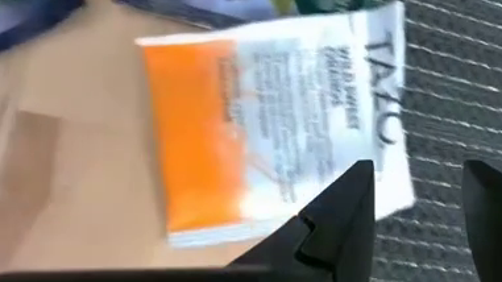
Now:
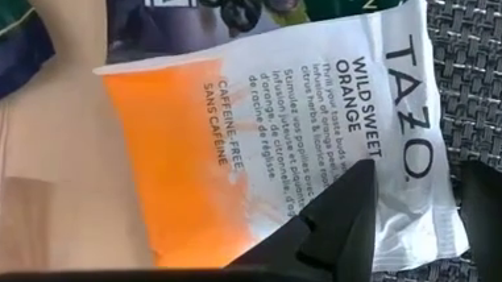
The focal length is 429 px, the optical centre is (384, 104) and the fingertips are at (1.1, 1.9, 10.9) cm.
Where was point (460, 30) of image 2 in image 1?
[416, 20]
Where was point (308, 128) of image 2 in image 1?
[299, 100]
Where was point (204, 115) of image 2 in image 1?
[217, 82]
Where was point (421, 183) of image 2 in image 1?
[392, 148]
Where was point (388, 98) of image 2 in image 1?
[367, 80]
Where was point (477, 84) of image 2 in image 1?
[425, 62]
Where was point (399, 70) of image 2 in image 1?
[378, 59]
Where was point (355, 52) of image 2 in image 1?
[342, 42]
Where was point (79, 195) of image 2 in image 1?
[88, 132]
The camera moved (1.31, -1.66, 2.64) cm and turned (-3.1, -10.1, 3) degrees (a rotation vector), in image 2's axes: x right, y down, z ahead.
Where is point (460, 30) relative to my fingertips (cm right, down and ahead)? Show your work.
Same point in image 1: (416, 20)
Lens distortion: small
Without the rotation = (416, 20) rotated by (3.1, 10.1, -3) degrees = (489, -11)
Shift in y = -11 - 30 = -41 px
Pixels from centre = -11 - 104 = -115 px
Depth = (focal length · move down - pixels from centre · move ahead) / shift = (429 · (-1.66) - (-115) · 2.64) / (-41) = (-712.14 - (-303.6)) / (-41) = -408.54 / (-41) = 10.0 cm
Right of the camera = (x - centre x) · depth / focal length = (460 - 384) · 10.0 / 429 = 1.8 cm
Down from the camera = (y - centre y) · depth / focal length = (30 - 104) · 10.0 / 429 = -1.7 cm
Offset = (right, down, depth) - fingertips = (1.8, -1.7, 10.0) - (1.1, 1.9, 10.9) = (0.7, -3.6, -0.9) cm
Between the fingers? no
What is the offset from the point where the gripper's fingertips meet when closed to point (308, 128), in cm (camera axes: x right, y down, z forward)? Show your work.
Same point in image 1: (299, 100)
Lens distortion: small
Without the rotation = (299, 100) rotated by (3.1, 10.1, -3) degrees = (375, 79)
Shift in x = 375 - 308 = 67 px
Pixels from centre = 375 - 384 = -9 px
Depth = (focal length · move right - pixels from centre · move ahead) / shift = (429 · 1.31 - (-9) · 2.64) / 67 = (561.99 - (-23.76)) / 67 = 585.75 / 67 = 8.7 cm
Right of the camera = (x - centre x) · depth / focal length = (308 - 384) · 8.7 / 429 = -1.5 cm
Down from the camera = (y - centre y) · depth / focal length = (128 - 104) · 8.7 / 429 = 0.5 cm
Offset = (right, down, depth) - fingertips = (-1.5, 0.5, 8.7) - (1.1, 1.9, 10.9) = (-2.6, -1.4, -2.2) cm
Between the fingers? no
